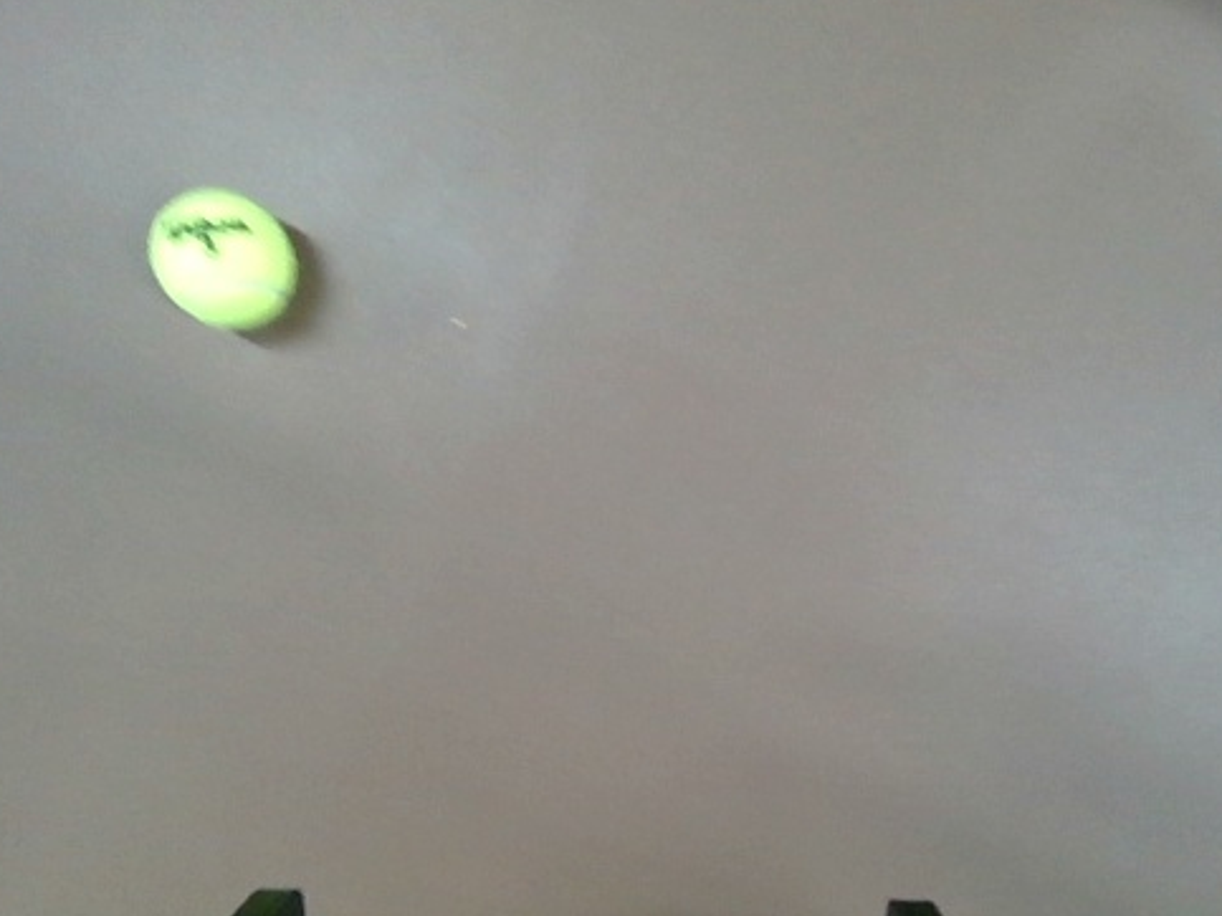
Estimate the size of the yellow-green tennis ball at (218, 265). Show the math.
True span ≈ 6.6 cm
Endpoints: (187, 312), (258, 206)
Span in the image = √((258 − 187)² + (312 − 206)²) = 128 px
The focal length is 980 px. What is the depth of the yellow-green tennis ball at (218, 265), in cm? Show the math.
Distance = focal length × true span / span in the image = 980 × 6.6 / 128 = 50.5 cm
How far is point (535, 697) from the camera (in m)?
0.58
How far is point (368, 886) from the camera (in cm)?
60.5
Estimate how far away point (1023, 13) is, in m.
0.52
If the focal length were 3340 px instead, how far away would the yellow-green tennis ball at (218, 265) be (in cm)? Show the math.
Distance = focal length × true span / span in the image = 3340 × 6.6 / 128 = 172.2 cm
